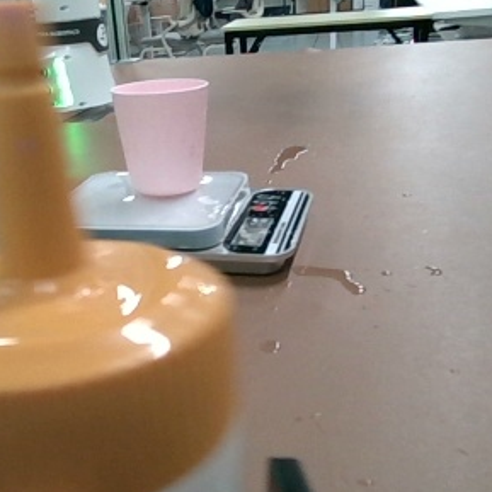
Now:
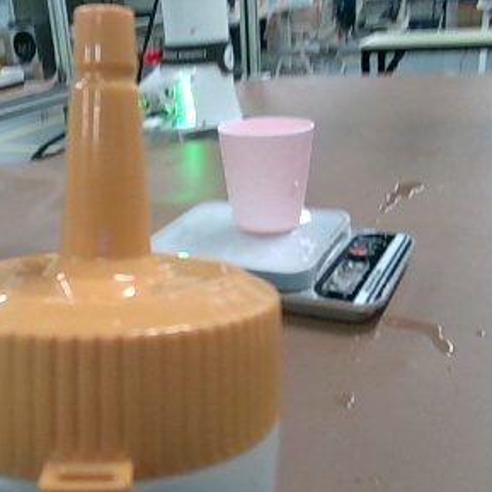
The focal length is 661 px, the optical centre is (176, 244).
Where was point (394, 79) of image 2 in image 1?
[261, 56]
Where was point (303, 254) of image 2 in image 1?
[209, 212]
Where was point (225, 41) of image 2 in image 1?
[97, 18]
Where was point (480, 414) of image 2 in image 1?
[401, 344]
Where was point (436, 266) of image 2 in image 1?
[333, 217]
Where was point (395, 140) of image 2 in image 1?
[272, 110]
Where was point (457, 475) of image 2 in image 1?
[391, 402]
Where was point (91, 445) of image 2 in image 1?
moved
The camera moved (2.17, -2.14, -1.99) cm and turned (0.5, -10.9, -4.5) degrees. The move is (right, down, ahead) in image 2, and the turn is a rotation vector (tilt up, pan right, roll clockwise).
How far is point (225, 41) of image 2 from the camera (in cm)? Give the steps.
Match in image 1: (97, 18)
Lens distortion: small
Corrected for the turn = (97, 18) rotated by (-0.5, 10.9, 4.5) degrees = (241, 24)
Shift in y = 24 - 41 = -17 px
Pixels from centre = 24 - 244 = -220 px
Depth = (focal length × move down - pixels from centre × move ahead) / shift = (661 × (-2.14) - (-220) × (-1.99)) / (-17) = (-1414.54 - 437.8) / (-17) = -1852.34 / (-17) = 109.0 cm
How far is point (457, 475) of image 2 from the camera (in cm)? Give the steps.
Match in image 1: (391, 402)
Lens distortion: small
Corrected for the turn = (391, 402) rotated by (-0.5, 10.9, 4.5) degrees = (527, 445)
Shift in x = 527 - 457 = 70 px
Pixels from centre = 527 - 176 = 351 px
Depth = (focal length × move right - pixels from centre × move ahead) / shift = (661 × 2.17 - 351 × (-1.99)) / 70 = (1434.37 - (-698.49)) / 70 = 2132.86 / 70 = 30.5 cm
